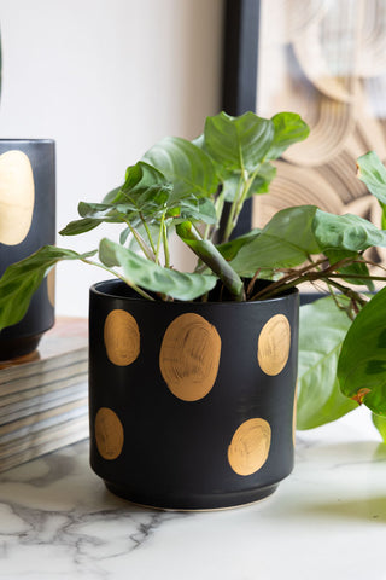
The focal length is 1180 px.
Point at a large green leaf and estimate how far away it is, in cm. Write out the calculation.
Pixel: (321, 364)
Edges: (317, 425), (323, 299)
Size in the image = sqrt((323 - 317)**2 + (425 - 299)**2) = 126 px
Actual size ~ 9.7 cm
Distance from the camera = focal length * actual size / size in the image = 1180 * 9.7 / 126 = 90.8 cm
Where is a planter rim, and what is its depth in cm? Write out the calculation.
Pixel: (181, 301)
Edges: (89, 289), (297, 294)
Size in the image = sqrt((297 - 89)**2 + (294 - 289)**2) = 208 px
Actual size ~ 14.5 cm
Distance from the camera = focal length * actual size / size in the image = 1180 * 14.5 / 208 = 82.3 cm
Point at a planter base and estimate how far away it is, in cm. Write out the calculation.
Pixel: (192, 499)
Edges: (109, 491), (270, 494)
Size in the image = sqrt((270 - 109)**2 + (494 - 491)**2) = 161 px
Actual size ~ 10.8 cm
Distance from the camera = focal length * actual size / size in the image = 1180 * 10.8 / 161 = 79.2 cm
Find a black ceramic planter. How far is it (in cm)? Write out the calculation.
Pixel: (191, 396)
Edges: (111, 280), (261, 498)
Size in the image = sqrt((261 - 111)**2 + (498 - 280)**2) = 265 px
Actual size ~ 17.1 cm
Distance from the camera = focal length * actual size / size in the image = 1180 * 17.1 / 265 = 76.1 cm
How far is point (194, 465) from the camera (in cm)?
76.2
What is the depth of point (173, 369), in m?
0.758
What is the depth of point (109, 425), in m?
0.789
